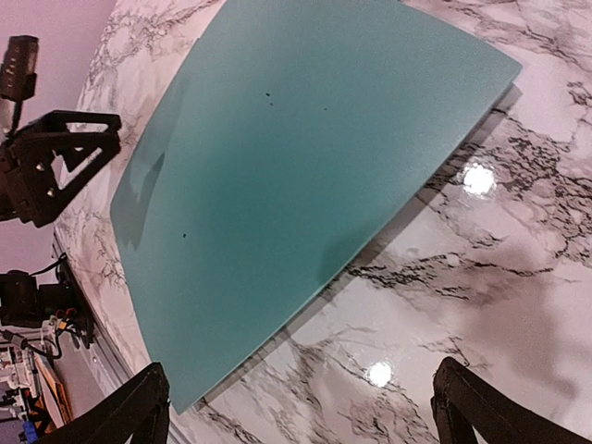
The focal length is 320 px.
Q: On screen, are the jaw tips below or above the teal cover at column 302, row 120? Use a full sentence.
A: In the photo, the jaw tips are below the teal cover at column 302, row 120.
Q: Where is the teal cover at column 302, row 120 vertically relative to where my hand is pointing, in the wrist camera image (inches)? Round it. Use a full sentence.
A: The up/down move of the end effector in its own frame that lines it up with the teal cover at column 302, row 120 is 3 inches up.
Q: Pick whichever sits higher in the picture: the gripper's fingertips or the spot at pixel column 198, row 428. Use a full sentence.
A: The gripper's fingertips are higher in the picture.
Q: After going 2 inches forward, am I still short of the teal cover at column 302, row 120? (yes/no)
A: yes
